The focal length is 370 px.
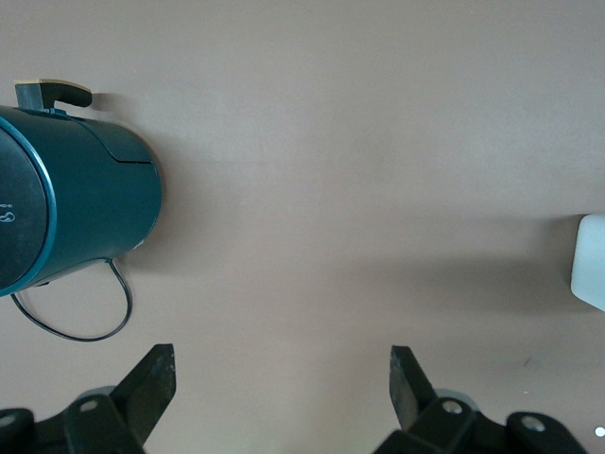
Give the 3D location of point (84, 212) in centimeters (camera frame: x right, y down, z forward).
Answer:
(-25.9, -2.2, 42.7)

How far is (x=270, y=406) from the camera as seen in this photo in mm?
677

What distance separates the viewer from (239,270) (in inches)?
25.22

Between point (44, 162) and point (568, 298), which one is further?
point (568, 298)

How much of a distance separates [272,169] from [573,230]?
0.506 meters

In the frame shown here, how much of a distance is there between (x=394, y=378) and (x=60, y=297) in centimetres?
71.4

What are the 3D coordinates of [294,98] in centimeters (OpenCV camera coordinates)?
(-1.8, -21.4, 59.2)

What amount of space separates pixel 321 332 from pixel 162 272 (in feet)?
0.993

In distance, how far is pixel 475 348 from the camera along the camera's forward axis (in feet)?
2.092

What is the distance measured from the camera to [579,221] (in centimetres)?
59.5

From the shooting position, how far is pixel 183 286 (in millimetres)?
651

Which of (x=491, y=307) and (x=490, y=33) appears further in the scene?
(x=491, y=307)

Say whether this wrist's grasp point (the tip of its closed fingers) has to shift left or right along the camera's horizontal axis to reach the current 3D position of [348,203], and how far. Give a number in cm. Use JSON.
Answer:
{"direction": "right", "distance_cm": 8.2}

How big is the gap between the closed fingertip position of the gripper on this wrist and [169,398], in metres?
0.048

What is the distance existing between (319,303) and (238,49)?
441 millimetres

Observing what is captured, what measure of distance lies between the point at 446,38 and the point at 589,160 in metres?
0.300

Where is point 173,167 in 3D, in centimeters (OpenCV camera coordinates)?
(-22.4, -10.7, 62.0)

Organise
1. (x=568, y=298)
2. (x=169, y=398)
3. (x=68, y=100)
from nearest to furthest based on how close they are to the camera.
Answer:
(x=169, y=398)
(x=68, y=100)
(x=568, y=298)

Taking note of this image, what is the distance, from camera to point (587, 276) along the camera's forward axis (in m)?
0.557

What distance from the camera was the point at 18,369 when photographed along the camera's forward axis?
27.33 inches

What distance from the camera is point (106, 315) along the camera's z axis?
667 mm

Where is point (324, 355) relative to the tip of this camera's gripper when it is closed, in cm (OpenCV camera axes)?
(4.5, 16.0, 49.1)

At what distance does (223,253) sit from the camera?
0.637 metres

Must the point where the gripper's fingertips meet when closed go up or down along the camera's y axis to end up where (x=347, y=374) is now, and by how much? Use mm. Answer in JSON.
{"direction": "down", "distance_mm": 195}

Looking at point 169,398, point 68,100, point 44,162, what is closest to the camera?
point 169,398

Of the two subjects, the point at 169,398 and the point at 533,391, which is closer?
the point at 169,398

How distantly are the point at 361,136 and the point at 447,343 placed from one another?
387 millimetres
